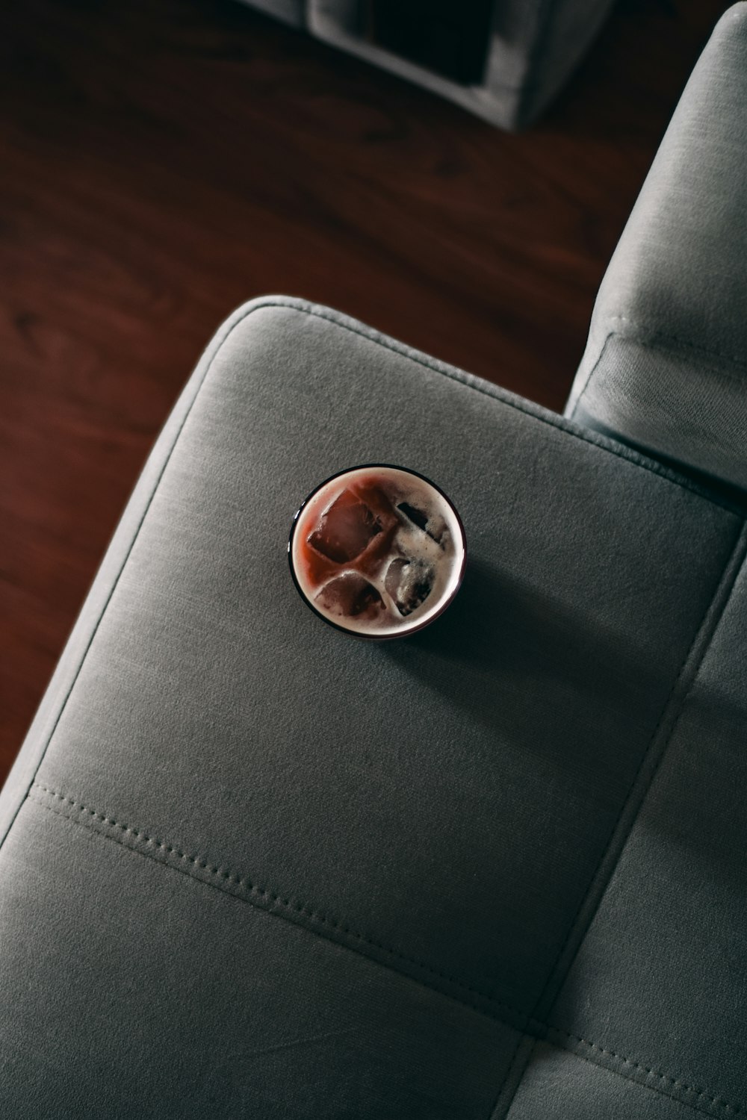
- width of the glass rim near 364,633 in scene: 0.086 m
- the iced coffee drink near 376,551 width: 0.085 m
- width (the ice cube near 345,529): 0.032 m
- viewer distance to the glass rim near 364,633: 0.553 m
